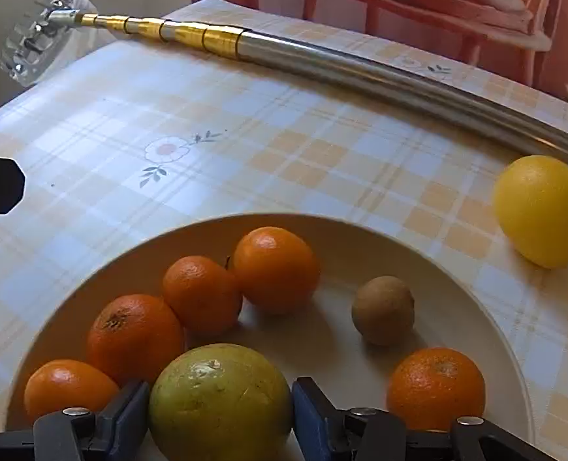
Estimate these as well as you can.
### Where along the depth axis is the spot at (x=264, y=457), counting from the camera?
It's 5 in away.

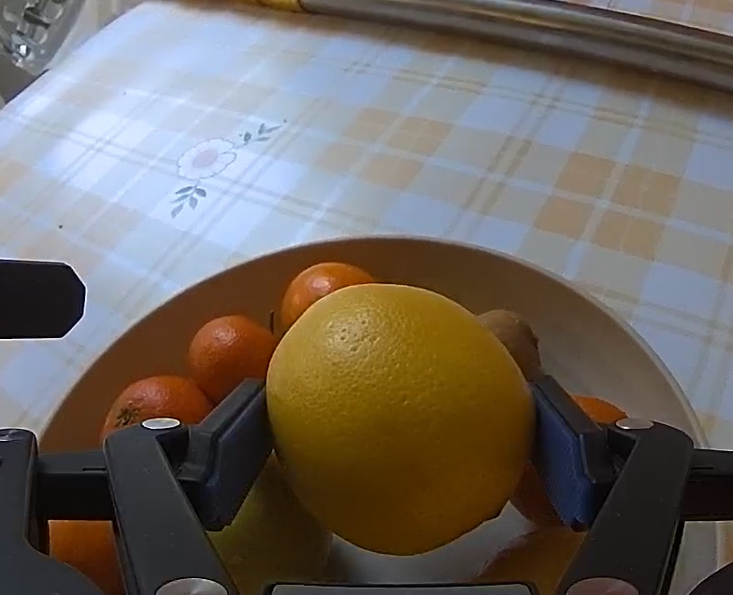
### Where along the depth axis is the spot at (x=455, y=85), counting from the camera?
It's 13 in away.

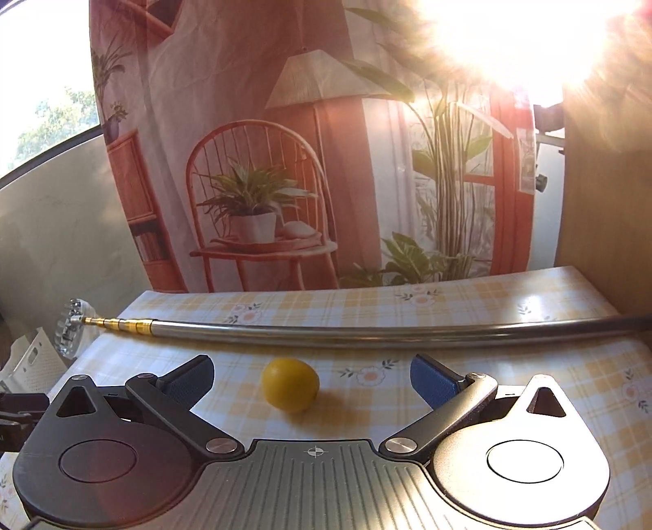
### Where along the depth axis is the spot at (x=441, y=143), counting from the camera?
It's 22 in away.

